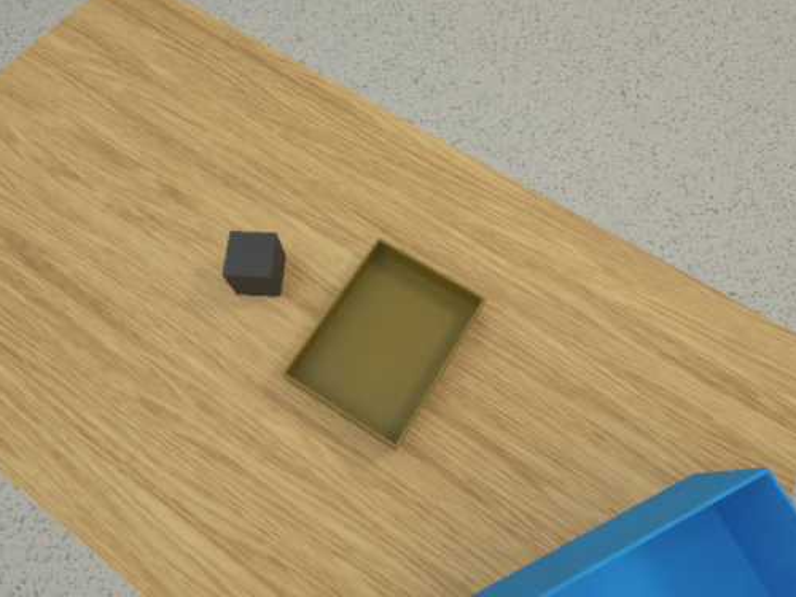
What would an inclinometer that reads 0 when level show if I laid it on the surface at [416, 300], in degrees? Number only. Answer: 0
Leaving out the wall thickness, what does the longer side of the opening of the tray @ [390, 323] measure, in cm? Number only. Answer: 11.6
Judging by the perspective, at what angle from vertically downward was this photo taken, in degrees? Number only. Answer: 21
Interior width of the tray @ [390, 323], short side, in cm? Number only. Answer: 8.6
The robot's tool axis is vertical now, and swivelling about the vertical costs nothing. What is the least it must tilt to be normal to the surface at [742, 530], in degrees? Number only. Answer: 90
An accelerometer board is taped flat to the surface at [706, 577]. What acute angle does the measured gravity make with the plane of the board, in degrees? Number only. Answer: 90
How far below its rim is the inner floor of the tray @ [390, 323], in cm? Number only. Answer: 1.9
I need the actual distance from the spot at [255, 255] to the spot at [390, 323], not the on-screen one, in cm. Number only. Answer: 10.6
